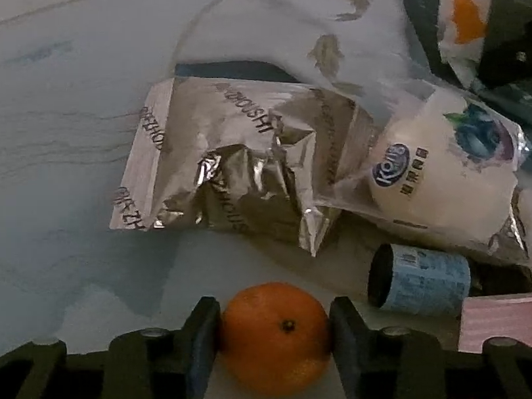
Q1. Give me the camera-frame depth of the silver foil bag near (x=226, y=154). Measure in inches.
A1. 6.6 inches.

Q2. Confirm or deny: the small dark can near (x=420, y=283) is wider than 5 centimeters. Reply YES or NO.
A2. NO.

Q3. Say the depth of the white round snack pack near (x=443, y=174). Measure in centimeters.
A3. 16.5 centimeters.

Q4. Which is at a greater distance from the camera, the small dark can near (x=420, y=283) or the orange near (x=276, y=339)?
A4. The small dark can.

